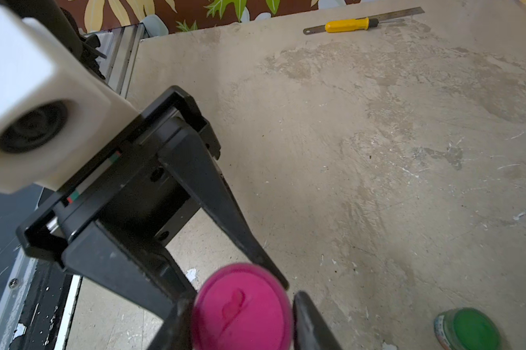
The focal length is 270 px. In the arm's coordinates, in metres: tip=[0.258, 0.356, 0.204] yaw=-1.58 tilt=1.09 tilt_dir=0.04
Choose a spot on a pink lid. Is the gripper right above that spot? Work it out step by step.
Pink lid: at (241, 325)
Going straight down, the gripper lands at: (243, 308)
Gap right in the picture ≈ 0.000 m
Gap up in the picture ≈ -0.006 m
Picture right, in the arm's axes = (cos(yaw), sin(yaw)) = (cos(-1.58), sin(-1.58)) = (-0.009, -1.000)
Picture up, in the arm's axes = (-sin(yaw), cos(yaw)) = (1.000, -0.009)
Move = gap right × picture right + gap up × picture up = 0.000 × (-0.009, -1.000) + (-0.006) × (1.000, -0.009) = (-0.006, 0.000) m
Goal = tip + move = (0.258, 0.356) + (-0.006, 0.000) = (0.252, 0.356) m
Distance to move = √((-0.006)² + 0.000²) = 0.006 m
Lined up (within 0.02 m)? 0.006 < 0.02, so yes
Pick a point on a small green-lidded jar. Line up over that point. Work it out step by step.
Small green-lidded jar: at (467, 333)
Going straight down, the gripper lands at: (243, 308)
Gap right in the picture ≈ 0.165 m
Gap up in the picture ≈ 0.004 m
Picture right, in the arm's axes = (cos(yaw), sin(yaw)) = (cos(-1.58), sin(-1.58)) = (-0.009, -1.000)
Picture up, in the arm's axes = (-sin(yaw), cos(yaw)) = (1.000, -0.009)
Move = gap right × picture right + gap up × picture up = 0.165 × (-0.009, -1.000) + 0.004 × (1.000, -0.009) = (0.003, -0.165) m
Goal = tip + move = (0.258, 0.356) + (0.003, -0.165) = (0.261, 0.191) m
Distance to move = √(0.003² + (-0.165)²) = 0.165 m
Lined up already (within 0.02 m)? 0.165 ≥ 0.02, so no
